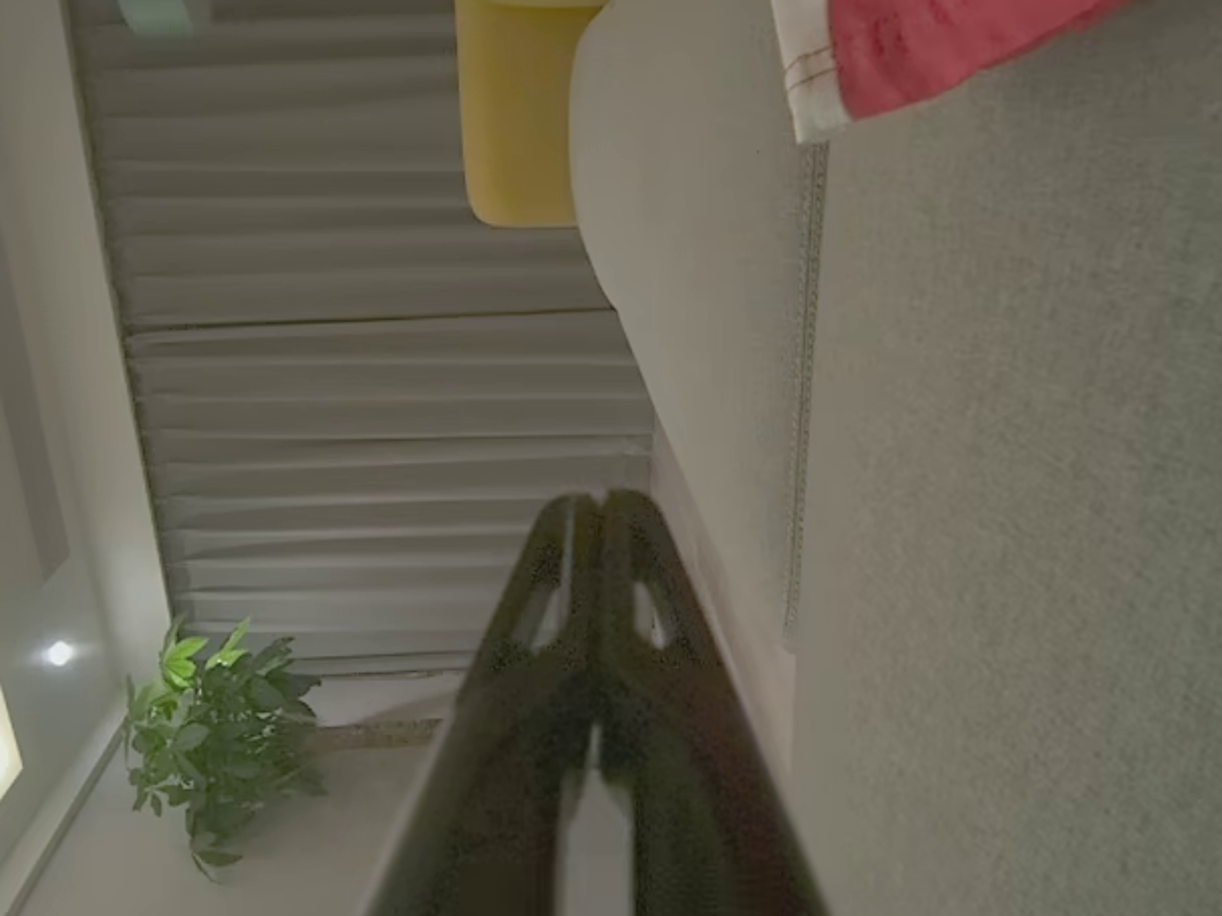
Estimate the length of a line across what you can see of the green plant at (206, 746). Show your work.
Actual span ~ 59.6 cm
Endpoints: (128, 752), (308, 740)
Span in pixels = sqrt((308 - 128)**2 + (752 - 740)**2) = 180 px
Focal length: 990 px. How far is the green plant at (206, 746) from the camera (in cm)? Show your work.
Depth = focal length * actual span / span in pixels = 990 * 59.6 / 180 = 327.8 cm
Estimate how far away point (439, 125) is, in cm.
361.5
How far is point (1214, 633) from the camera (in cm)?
16.4
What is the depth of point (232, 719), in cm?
340.6
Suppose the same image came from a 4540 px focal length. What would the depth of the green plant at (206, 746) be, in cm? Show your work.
Depth = focal length * actual span / span in pixels = 4540 * 59.6 / 180 = 1503.2 cm
